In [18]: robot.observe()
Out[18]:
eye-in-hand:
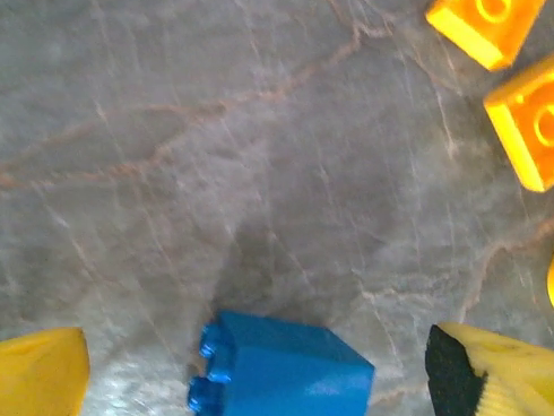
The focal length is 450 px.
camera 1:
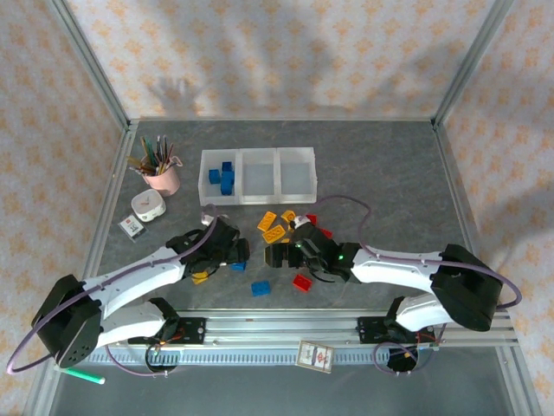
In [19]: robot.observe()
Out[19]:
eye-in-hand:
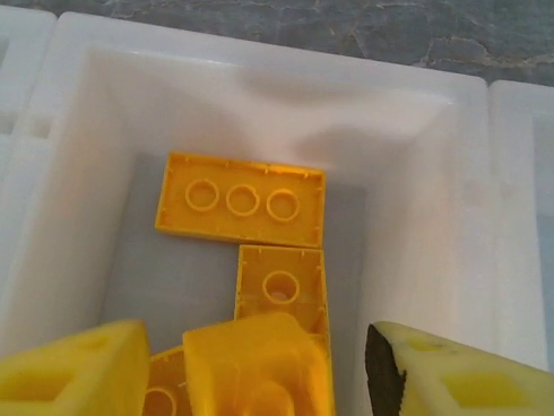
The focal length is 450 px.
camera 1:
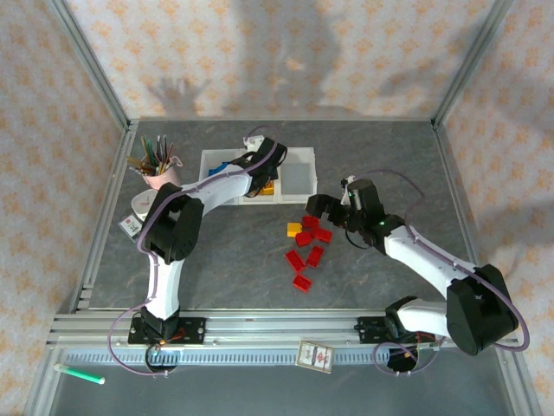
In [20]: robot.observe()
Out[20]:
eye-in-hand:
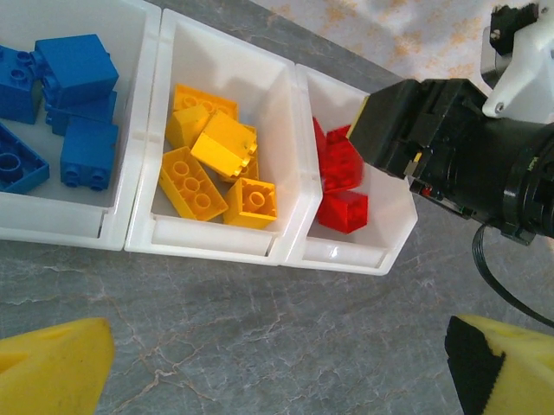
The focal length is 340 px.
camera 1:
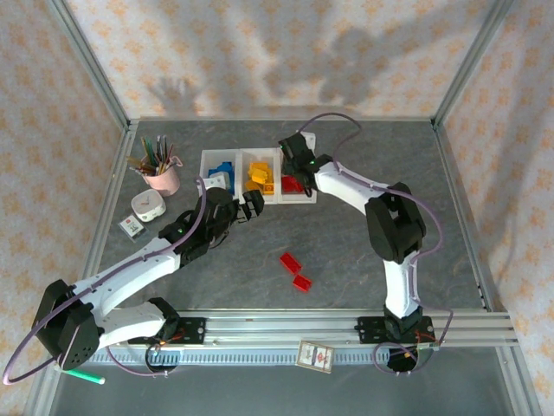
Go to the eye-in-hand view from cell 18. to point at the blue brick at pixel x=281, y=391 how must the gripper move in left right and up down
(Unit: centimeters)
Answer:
Needs 0.7 centimeters to the right and 2.4 centimeters down to point at the blue brick at pixel x=281, y=391.
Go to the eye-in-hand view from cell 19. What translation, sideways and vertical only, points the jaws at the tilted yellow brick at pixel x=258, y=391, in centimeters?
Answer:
Roughly 0.1 centimeters to the right and 2.3 centimeters down.
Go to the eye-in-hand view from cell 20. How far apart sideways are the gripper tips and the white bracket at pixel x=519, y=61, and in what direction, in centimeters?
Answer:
Roughly 13.6 centimeters to the right for the white bracket at pixel x=519, y=61.
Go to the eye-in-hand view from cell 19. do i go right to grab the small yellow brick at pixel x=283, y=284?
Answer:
Yes
